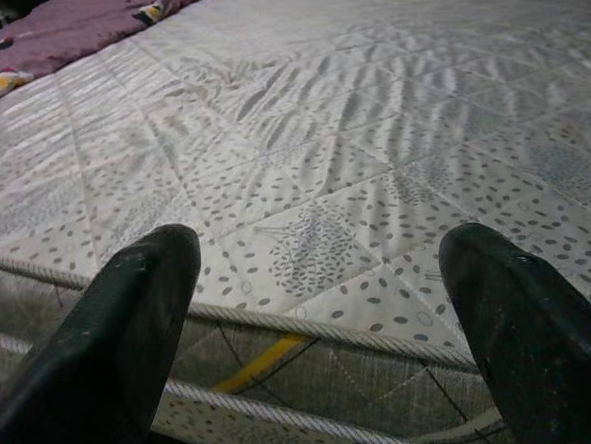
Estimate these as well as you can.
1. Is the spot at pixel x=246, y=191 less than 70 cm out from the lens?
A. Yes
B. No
A. Yes
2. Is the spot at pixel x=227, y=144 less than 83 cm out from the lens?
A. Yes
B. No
A. Yes
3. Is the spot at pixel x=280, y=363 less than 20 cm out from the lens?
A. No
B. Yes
A. No
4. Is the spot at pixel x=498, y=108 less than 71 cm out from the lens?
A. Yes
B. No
A. Yes
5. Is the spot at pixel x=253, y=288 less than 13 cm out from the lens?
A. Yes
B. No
B. No
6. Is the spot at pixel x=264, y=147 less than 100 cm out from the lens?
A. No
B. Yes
B. Yes
